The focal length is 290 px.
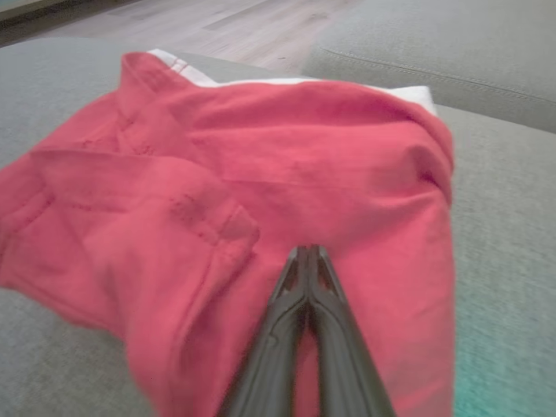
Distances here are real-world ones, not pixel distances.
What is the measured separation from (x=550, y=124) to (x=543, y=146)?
0.234m

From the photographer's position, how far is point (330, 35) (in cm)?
51.3

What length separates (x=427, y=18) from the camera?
0.490m

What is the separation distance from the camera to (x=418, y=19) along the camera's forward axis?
1.608 ft

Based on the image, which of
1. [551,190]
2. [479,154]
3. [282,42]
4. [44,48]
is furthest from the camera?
[282,42]

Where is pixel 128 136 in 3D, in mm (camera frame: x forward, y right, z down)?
(128, -63, -30)

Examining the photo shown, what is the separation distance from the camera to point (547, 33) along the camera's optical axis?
0.432 metres

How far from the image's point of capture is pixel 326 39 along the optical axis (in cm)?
51.0

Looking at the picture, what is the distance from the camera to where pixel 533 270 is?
116mm

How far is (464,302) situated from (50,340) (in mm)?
169

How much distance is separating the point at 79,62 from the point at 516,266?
1.511ft

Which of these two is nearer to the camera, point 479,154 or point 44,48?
point 479,154

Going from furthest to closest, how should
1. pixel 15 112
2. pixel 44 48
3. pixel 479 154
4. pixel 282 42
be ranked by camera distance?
pixel 282 42 > pixel 44 48 > pixel 15 112 > pixel 479 154

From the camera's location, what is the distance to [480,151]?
0.605 feet

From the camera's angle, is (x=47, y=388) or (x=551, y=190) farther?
(x=551, y=190)

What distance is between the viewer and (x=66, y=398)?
0.101 metres

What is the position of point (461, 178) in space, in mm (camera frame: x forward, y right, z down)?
(162, 110, -18)

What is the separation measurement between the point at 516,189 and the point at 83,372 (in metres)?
0.230

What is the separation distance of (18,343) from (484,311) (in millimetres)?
190

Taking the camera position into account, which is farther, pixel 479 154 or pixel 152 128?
pixel 479 154

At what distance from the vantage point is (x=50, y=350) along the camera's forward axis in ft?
0.372

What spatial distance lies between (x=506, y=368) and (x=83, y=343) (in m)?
0.162

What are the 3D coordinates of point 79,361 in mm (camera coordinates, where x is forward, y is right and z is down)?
(109, -76, 58)
